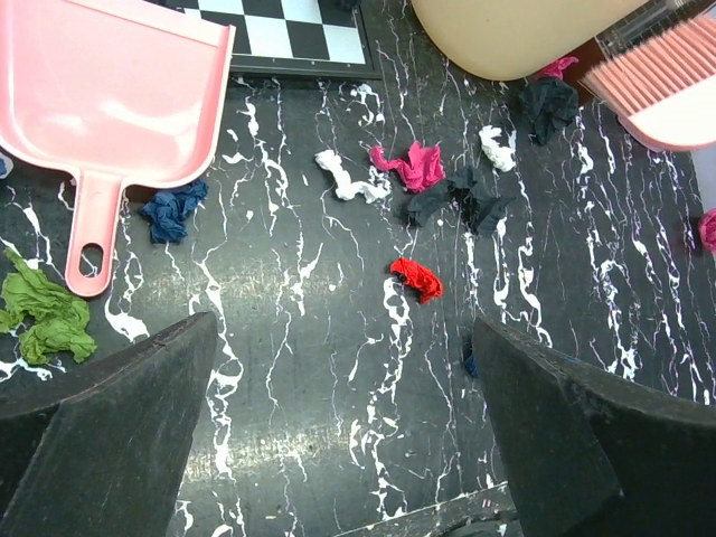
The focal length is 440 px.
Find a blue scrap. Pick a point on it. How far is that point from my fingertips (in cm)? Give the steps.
Where the fingertips would meet: pixel (344, 325), depth ≈ 14.9 cm
Blue scrap: pixel (170, 207), depth ≈ 30.8 cm
Forward = object depth - fingertip depth = 30.8 - 14.9 = 15.9 cm
Right of the fingertips ≈ -12.4 cm
Down from the fingertips ≈ -6.4 cm
Distance = √(forward² + right² + down²) = √(15.9² + (-12.4)² + (-6.4)²) = 21.2 cm
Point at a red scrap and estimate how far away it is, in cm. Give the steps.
Location: (416, 274)
Opposite edges: (399, 258), (435, 296)
Apparent span = √((435 - 399)² + (296 - 258)²) = 52 px
Real span ≈ 4.8 cm
Depth = focal length × real span / apparent span = 440 × 4.8 / 52 = 40.6 cm
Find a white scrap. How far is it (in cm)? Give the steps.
Location: (329, 161)
Opposite edges: (318, 165), (382, 197)
Apparent span = √((382 - 318)² + (197 - 165)²) = 72 px
Real span ≈ 6.4 cm
Depth = focal length × real span / apparent span = 440 × 6.4 / 72 = 39.1 cm
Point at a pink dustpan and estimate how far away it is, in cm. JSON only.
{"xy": [113, 88], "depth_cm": 29.4}
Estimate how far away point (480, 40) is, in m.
0.441
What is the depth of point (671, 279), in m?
0.593
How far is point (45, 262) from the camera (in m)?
0.287
